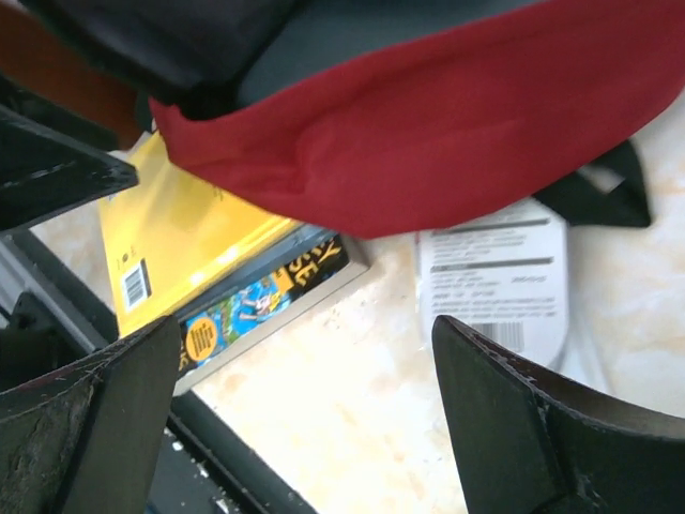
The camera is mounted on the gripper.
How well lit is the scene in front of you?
Brightly lit.
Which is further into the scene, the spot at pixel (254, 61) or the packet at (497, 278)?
The spot at pixel (254, 61).
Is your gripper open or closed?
Your gripper is open, with a wide gap between its fingers.
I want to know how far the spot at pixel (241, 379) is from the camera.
34.6 centimetres.
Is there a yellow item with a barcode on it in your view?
Yes, there is.
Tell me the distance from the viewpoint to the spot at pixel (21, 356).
41.3 centimetres.
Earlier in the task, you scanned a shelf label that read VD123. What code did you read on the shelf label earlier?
The shelf label you scanned read VD123.
